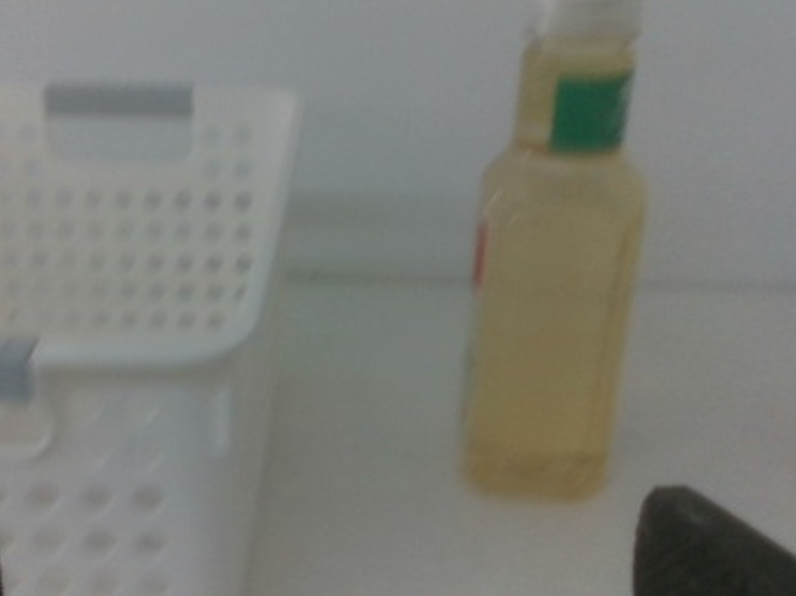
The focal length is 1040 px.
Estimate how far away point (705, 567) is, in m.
0.100
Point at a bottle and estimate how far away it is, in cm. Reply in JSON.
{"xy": [563, 205], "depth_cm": 38.2}
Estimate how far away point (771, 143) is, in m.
0.590
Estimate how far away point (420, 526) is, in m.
0.435
